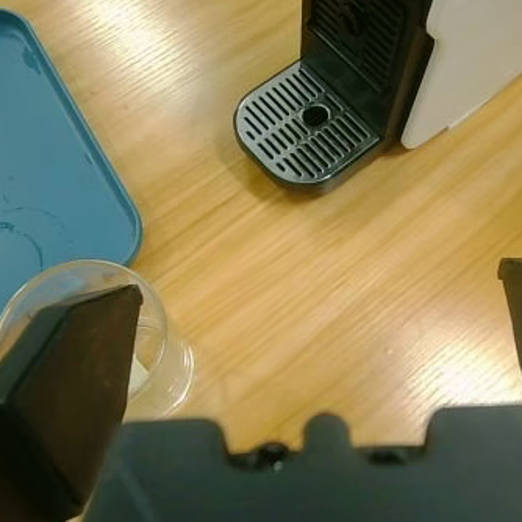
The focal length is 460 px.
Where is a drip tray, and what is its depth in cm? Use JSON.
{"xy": [305, 135], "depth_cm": 30.7}
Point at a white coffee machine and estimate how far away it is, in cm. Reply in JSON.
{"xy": [430, 10], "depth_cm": 21.9}
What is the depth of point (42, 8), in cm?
35.0
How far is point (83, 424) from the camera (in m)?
0.092
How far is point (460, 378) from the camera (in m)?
0.295
